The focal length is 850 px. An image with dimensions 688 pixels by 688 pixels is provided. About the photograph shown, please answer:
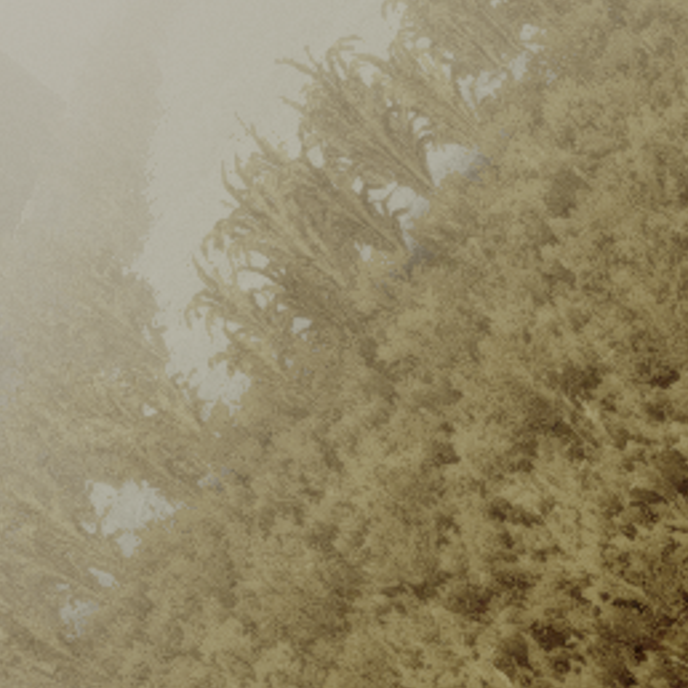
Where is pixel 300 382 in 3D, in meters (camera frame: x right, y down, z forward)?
(-0.48, 0.37, 8.26)

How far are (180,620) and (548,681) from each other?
362 cm

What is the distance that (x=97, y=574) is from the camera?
991 centimetres

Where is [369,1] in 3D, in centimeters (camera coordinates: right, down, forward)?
(37, -661, 1667)

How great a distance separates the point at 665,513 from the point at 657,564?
39 centimetres

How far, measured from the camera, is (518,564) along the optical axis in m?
5.03

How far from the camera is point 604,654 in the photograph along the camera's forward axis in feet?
14.6

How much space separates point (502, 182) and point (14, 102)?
23.6 m

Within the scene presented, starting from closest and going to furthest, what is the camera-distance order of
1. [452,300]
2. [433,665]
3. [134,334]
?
1. [433,665]
2. [452,300]
3. [134,334]

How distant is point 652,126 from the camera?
608 cm

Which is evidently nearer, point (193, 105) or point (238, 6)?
point (193, 105)

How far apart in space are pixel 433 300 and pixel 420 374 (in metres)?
0.79

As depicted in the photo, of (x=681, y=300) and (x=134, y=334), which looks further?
(x=134, y=334)

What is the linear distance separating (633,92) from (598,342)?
83.7 inches

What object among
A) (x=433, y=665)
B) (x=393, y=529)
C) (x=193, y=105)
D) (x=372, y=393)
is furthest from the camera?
(x=193, y=105)

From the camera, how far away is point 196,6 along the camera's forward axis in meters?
33.7

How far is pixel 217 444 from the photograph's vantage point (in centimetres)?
820

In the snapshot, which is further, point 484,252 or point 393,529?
point 484,252

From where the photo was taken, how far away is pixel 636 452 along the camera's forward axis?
5.00 m

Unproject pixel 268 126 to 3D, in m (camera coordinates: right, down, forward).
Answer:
(-1.60, -4.32, 16.87)

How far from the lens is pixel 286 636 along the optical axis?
21.3 ft

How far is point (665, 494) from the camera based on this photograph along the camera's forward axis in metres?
4.82

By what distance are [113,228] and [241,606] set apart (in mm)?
12237
